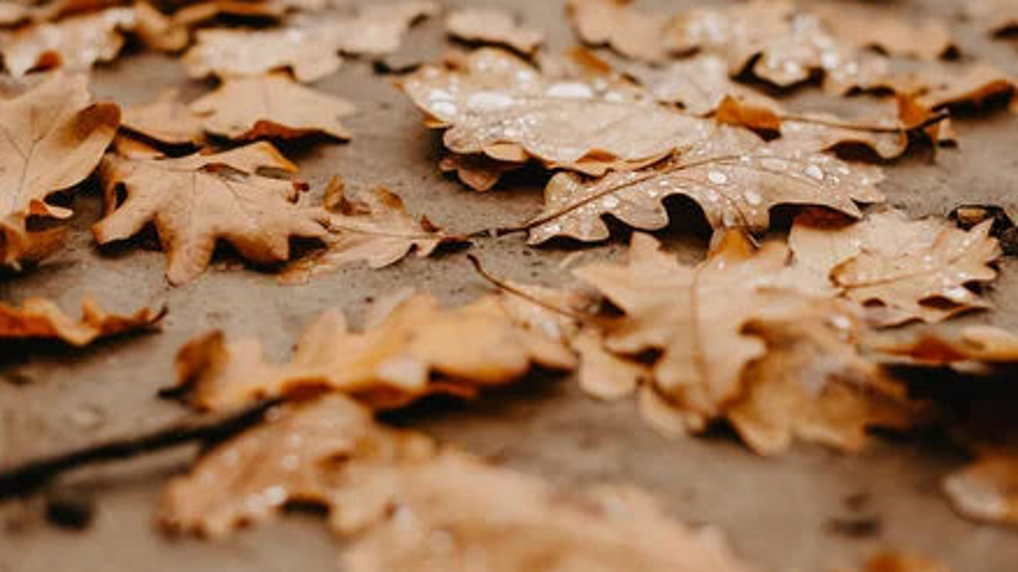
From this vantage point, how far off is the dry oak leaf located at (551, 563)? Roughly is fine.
approximately 24 centimeters
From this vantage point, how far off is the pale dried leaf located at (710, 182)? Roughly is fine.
approximately 33 centimeters
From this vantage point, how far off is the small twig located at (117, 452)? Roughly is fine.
approximately 26 centimeters
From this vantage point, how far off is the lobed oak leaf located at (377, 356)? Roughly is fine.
approximately 28 centimeters
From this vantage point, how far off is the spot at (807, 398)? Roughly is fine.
approximately 28 centimeters
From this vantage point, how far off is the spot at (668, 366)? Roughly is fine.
approximately 28 centimeters
